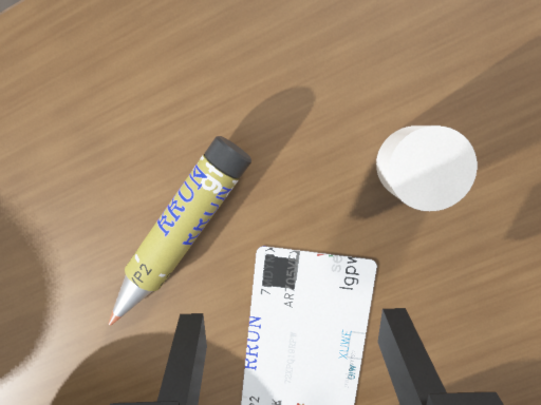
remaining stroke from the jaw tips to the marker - 1.1 in
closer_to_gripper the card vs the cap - The card
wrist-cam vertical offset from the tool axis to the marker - Up: 1.2 in
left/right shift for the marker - Left: 1.7 in
